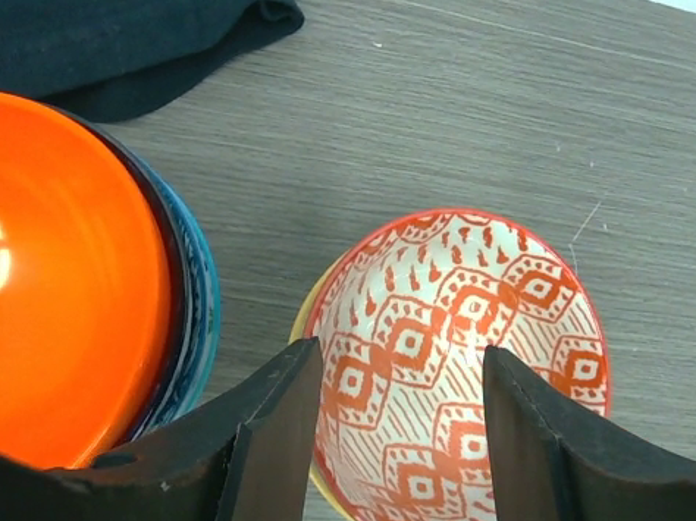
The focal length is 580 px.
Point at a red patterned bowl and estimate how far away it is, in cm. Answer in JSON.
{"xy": [445, 283], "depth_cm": 22.4}
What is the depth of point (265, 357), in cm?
26.0
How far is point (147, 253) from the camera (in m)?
0.141
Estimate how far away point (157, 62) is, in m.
0.247
